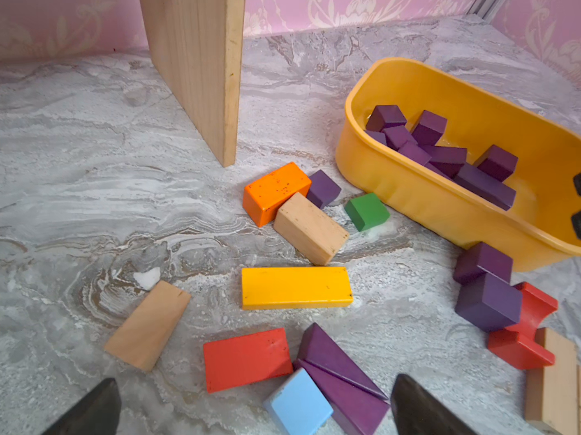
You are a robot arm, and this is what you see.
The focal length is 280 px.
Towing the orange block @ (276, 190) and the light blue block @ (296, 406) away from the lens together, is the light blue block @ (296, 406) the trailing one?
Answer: yes
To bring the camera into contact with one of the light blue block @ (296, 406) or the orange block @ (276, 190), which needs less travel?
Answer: the light blue block
